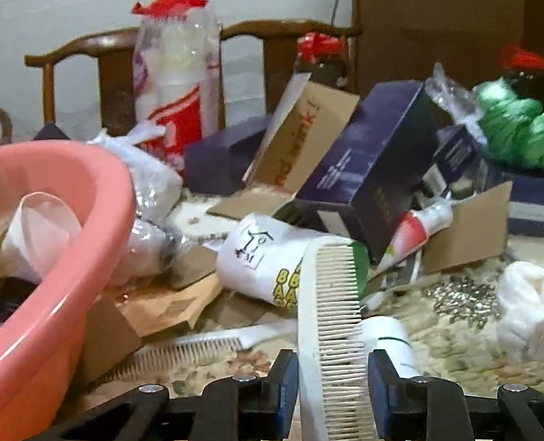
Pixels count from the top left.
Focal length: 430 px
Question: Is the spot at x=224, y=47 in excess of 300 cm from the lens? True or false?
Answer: false

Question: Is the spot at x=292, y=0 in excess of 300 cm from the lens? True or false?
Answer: false

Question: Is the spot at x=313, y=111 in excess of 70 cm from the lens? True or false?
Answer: false

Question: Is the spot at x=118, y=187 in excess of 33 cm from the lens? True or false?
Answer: false

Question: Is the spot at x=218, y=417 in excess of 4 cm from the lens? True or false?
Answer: true

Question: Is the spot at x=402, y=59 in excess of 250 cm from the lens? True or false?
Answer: false

